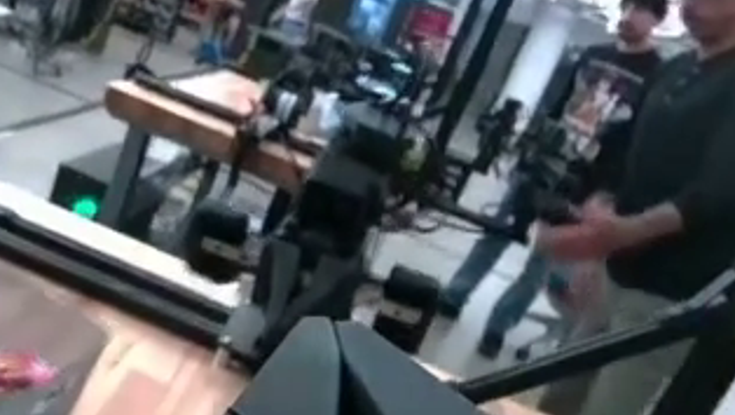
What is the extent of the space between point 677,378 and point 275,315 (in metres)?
0.433

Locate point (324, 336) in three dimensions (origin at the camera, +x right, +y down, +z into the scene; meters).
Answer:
(-0.006, 0.016, 0.096)

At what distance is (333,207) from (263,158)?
4.231 ft

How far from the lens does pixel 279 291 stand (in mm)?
532

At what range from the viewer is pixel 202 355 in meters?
0.728

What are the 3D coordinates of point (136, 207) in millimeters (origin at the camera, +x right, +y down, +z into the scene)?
(-662, -1, 2111)

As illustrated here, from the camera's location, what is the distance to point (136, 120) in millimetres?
1841

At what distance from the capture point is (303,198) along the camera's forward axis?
57.1 cm

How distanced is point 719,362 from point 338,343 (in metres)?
0.732

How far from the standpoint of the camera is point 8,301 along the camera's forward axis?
0.588m

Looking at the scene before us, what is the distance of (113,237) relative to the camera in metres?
0.903

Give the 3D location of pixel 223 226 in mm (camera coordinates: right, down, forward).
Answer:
(-110, 14, 564)

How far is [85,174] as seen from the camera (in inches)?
90.71

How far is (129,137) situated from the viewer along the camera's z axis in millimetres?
1922

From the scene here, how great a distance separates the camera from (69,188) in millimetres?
2324

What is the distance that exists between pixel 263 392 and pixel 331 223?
0.486m

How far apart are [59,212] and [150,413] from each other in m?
0.389

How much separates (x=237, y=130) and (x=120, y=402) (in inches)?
52.24
